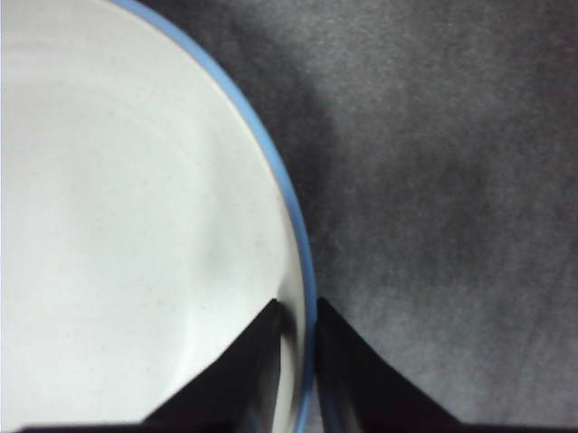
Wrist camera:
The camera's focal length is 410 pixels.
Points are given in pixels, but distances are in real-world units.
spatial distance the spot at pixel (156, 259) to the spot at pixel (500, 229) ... 11 centimetres
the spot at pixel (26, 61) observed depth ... 13 centimetres
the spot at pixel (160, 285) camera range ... 14 centimetres
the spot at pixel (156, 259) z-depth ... 14 centimetres
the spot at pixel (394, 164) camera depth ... 13 centimetres
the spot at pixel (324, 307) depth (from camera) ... 11 centimetres
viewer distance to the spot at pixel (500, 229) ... 12 centimetres
